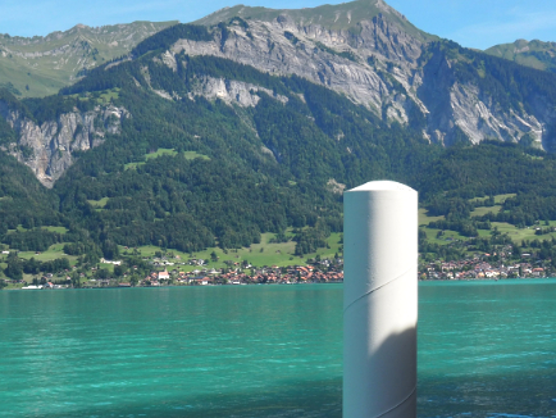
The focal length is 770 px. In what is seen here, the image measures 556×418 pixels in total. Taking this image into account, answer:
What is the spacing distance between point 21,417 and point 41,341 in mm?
32092

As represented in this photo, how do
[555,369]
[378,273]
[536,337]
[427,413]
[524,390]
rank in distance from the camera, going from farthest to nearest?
1. [536,337]
2. [555,369]
3. [524,390]
4. [427,413]
5. [378,273]

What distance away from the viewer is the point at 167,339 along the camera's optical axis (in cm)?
5475

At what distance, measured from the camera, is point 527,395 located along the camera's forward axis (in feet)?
82.9

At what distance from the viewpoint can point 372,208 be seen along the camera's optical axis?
622 centimetres

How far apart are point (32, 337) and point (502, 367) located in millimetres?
38838

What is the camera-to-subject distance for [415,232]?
672 centimetres

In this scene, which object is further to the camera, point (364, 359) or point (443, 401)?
point (443, 401)

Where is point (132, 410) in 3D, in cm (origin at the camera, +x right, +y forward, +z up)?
(-479, 2531, -666)

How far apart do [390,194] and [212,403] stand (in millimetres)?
21395

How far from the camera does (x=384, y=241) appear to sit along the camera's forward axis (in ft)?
20.3

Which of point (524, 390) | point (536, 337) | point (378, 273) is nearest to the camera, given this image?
point (378, 273)

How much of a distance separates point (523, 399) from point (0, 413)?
57.0ft

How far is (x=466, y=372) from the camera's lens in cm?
3223

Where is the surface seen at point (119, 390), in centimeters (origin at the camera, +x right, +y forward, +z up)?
(-628, 3053, -722)

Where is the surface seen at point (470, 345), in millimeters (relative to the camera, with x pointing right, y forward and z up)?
(11097, 44006, -7862)

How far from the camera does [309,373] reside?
109ft

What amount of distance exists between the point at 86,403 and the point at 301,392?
771 cm

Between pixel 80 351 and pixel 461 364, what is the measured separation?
78.9ft

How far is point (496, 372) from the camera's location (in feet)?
104

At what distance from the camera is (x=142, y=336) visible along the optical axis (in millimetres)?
57746

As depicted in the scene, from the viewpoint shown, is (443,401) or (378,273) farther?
(443,401)

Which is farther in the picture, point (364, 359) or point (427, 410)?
point (427, 410)
